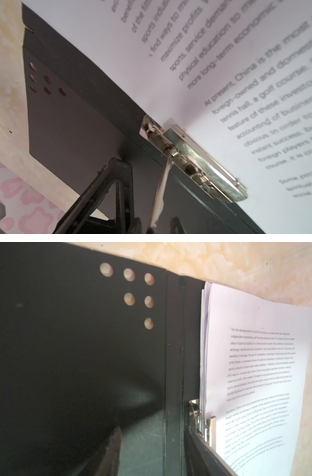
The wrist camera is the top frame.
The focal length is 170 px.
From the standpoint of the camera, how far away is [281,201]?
112 mm

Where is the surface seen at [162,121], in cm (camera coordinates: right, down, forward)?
(0.5, 0.4, 12.0)

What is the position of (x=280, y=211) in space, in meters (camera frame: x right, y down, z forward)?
(0.089, 0.063, 0.117)

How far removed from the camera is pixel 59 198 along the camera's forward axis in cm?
40.6

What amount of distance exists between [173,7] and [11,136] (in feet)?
1.123

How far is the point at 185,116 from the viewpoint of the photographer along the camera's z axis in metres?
0.109

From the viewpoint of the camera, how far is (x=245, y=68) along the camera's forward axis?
0.080 m

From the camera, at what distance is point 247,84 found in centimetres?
8.3

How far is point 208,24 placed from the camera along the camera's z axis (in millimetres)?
77

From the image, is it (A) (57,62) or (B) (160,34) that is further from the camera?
(A) (57,62)

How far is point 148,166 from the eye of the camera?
159 millimetres

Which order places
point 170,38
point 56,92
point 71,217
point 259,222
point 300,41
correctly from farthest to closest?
point 56,92
point 259,222
point 71,217
point 170,38
point 300,41

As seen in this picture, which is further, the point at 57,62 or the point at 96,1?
the point at 57,62

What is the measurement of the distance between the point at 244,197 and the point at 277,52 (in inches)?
3.62

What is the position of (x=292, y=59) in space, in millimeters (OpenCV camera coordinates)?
(55, -21, 71)

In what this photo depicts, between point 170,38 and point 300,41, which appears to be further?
point 170,38

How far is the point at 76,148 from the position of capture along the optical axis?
20.4 centimetres

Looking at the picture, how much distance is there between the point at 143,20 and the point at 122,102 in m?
0.055

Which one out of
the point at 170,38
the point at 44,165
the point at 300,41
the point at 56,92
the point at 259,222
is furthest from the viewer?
the point at 44,165

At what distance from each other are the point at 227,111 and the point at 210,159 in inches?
1.43

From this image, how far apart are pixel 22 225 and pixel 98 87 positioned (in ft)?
1.964

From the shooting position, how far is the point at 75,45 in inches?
4.64
